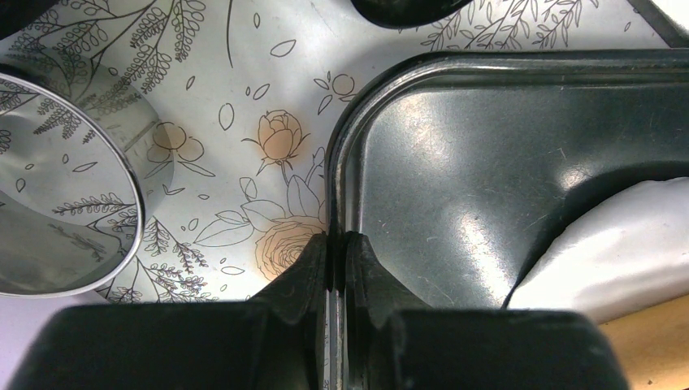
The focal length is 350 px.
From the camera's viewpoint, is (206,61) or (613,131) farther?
(613,131)

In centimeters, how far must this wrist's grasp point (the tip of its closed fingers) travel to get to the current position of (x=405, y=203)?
3.2

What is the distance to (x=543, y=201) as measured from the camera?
160 millimetres

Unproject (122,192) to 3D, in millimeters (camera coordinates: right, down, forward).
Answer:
(-85, -2, 131)

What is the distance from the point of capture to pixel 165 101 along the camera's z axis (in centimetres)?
11.7

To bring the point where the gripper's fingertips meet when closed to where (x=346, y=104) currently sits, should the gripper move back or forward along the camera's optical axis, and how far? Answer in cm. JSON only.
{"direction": "back", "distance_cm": 2.3}

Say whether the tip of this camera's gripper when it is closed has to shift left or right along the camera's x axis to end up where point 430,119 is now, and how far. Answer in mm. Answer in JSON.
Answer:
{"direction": "right", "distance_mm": 34}

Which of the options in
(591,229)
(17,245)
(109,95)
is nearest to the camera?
(109,95)

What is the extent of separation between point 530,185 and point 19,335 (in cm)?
24.0

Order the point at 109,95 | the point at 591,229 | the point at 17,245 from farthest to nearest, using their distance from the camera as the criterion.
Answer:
the point at 591,229 > the point at 17,245 > the point at 109,95

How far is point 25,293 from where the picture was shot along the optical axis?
108 mm

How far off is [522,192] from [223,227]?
13.1 cm

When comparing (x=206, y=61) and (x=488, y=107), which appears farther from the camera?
(x=488, y=107)

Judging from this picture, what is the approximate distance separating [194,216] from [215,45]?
6.7 cm

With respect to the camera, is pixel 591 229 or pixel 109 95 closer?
pixel 109 95

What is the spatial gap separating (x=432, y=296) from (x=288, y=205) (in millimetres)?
93

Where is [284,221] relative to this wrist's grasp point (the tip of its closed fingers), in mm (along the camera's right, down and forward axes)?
(-24, -9, -1)

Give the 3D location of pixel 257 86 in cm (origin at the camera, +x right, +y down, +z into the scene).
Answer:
(-3.0, -3.8, 11.9)

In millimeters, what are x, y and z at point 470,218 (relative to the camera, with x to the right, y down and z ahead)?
(57, 9, 160)

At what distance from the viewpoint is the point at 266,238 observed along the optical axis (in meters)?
0.151

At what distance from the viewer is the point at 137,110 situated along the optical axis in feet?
0.371

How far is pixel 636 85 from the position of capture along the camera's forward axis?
0.137m

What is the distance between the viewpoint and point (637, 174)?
0.523ft

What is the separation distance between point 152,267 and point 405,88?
0.422 feet

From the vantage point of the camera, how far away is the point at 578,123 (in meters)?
0.142

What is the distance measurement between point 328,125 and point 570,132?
10.1 centimetres

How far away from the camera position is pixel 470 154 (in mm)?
143
